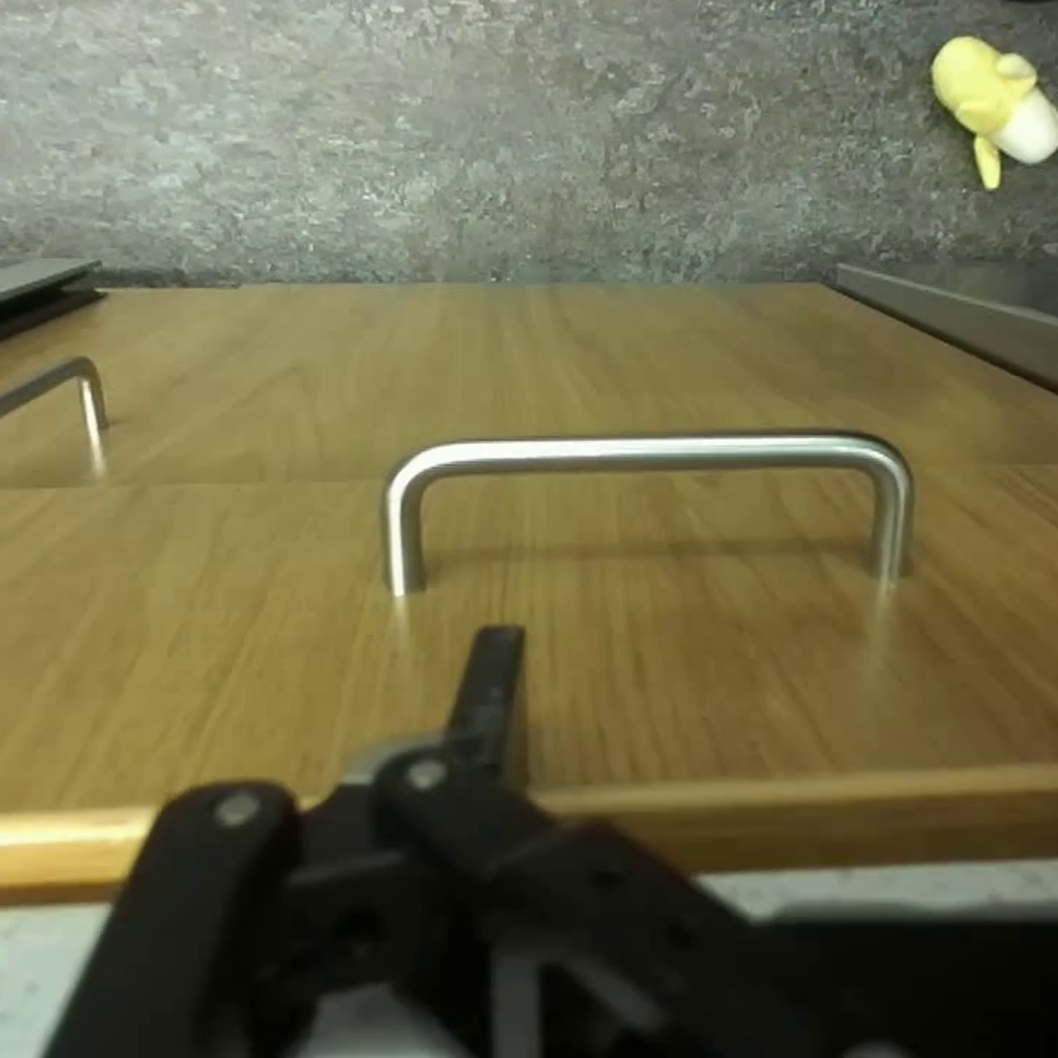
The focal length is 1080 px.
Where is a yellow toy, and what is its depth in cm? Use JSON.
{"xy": [998, 102], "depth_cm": 85.8}
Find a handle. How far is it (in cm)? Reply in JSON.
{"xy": [22, 394], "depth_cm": 35.0}
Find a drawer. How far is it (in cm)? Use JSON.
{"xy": [685, 661], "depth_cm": 18.9}
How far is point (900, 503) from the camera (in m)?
0.212
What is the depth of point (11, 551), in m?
0.230
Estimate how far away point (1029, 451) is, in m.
0.407
